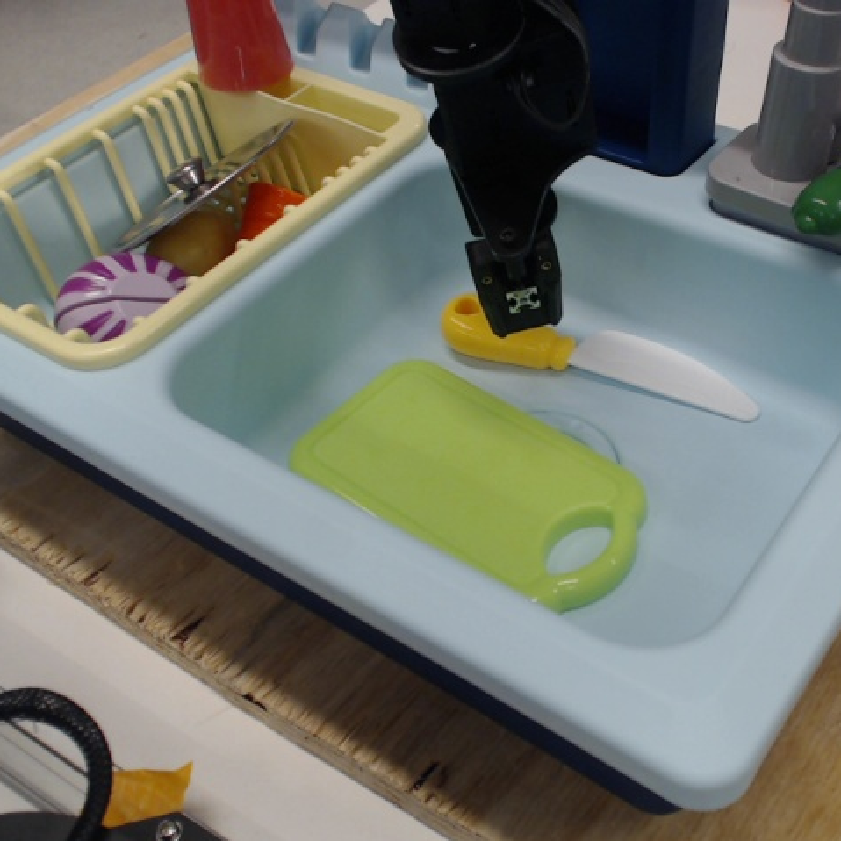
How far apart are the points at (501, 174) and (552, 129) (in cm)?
2.2
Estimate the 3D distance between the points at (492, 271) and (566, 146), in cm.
4.6
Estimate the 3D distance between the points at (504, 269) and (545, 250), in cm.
1.4
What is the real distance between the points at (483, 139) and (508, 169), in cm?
1.5
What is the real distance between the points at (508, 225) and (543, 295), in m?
0.048
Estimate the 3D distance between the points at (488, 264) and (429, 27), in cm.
7.5
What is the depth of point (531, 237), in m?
0.327
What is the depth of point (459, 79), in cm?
30.2
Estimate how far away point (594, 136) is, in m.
0.340
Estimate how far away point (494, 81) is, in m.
0.312
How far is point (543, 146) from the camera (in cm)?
33.8
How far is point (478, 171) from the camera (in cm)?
34.1
